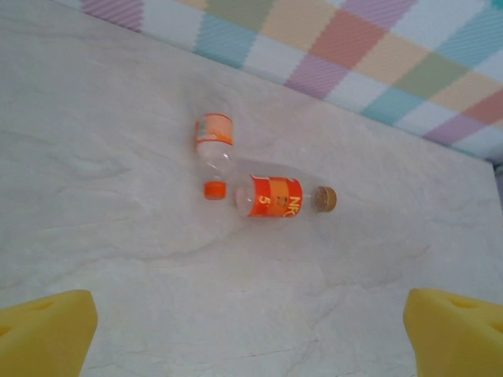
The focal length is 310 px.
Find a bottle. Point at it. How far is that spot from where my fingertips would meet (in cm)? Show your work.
Where the fingertips would meet: at (249, 306), depth ≈ 9.3 cm
Bottle: at (214, 127), depth ≈ 41.7 cm
Ahead = object depth − fingertip depth = 41.7 − 9.3 = 32.4 cm
Right of the fingertips ≈ -4.5 cm
Down from the fingertips ≈ -11.9 cm
Straight-line distance = √(ahead² + right² + down²) = √(32.4² + (-4.5)² + (-11.9)²) = 34.8 cm
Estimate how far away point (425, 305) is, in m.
0.083
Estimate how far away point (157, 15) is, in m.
0.467
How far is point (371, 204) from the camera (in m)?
0.552
